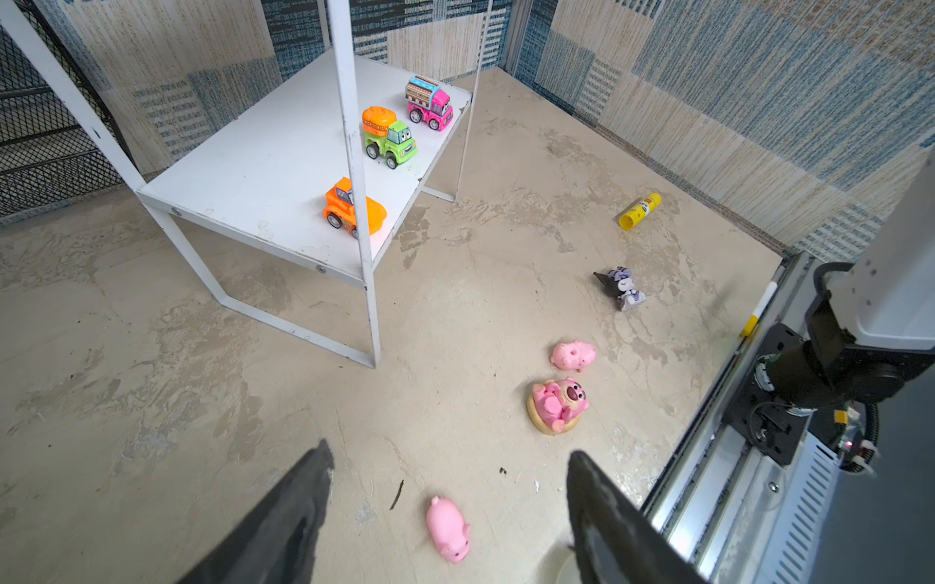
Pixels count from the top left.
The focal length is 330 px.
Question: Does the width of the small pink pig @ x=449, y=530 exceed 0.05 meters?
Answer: no

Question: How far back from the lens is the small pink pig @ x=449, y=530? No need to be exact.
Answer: about 28 centimeters

